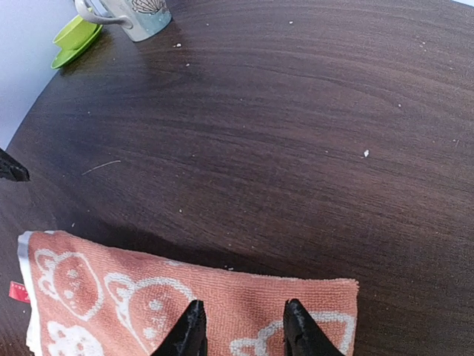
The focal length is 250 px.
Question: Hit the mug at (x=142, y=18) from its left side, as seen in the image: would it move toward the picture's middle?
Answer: yes

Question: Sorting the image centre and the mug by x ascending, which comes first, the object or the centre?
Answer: the object

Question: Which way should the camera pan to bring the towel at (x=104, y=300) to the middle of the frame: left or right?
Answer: left

